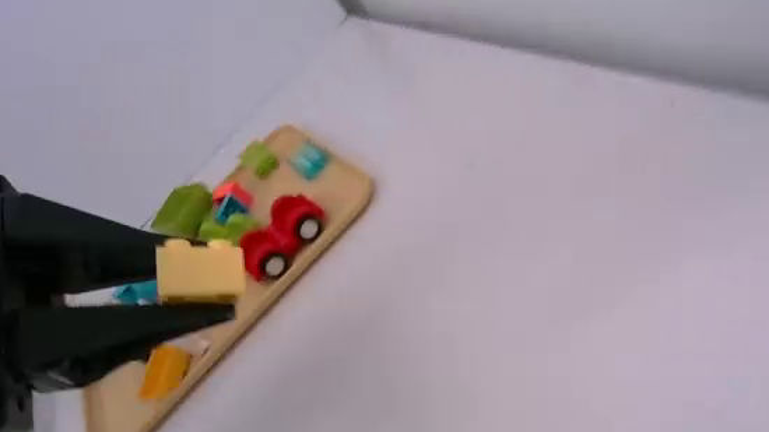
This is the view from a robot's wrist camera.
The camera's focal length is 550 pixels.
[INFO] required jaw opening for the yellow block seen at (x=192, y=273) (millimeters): 22
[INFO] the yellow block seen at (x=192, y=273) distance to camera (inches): 8.4
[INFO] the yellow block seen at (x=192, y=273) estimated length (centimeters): 3.2
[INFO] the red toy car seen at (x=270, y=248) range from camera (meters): 0.517
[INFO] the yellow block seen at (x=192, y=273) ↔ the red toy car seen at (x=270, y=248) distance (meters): 0.313
